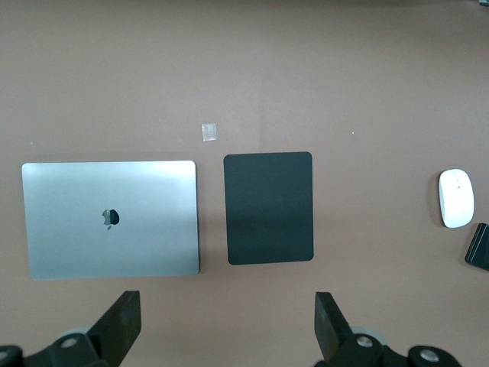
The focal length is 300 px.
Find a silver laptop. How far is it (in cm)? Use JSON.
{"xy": [102, 218], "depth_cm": 52.8}
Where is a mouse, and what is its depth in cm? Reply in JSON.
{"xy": [455, 186], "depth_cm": 55.6}
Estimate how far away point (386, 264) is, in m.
0.58
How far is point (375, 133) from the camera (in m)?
0.55
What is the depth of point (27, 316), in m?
0.55
